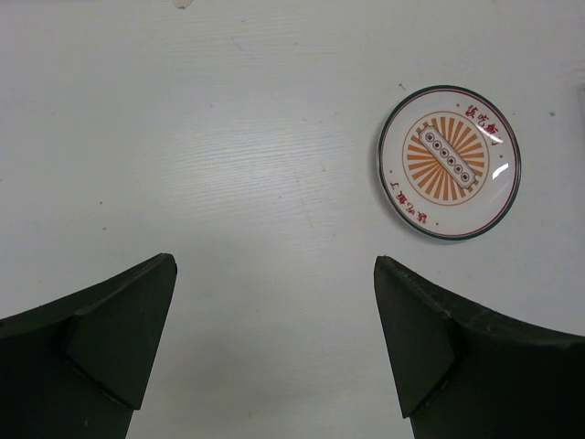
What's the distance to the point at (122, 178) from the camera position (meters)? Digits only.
0.368
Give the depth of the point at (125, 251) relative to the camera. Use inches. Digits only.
14.4
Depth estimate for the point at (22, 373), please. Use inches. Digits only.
2.6
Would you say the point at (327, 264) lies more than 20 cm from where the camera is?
yes
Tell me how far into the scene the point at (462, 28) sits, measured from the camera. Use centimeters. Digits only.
43.8
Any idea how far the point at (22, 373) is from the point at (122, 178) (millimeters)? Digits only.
333
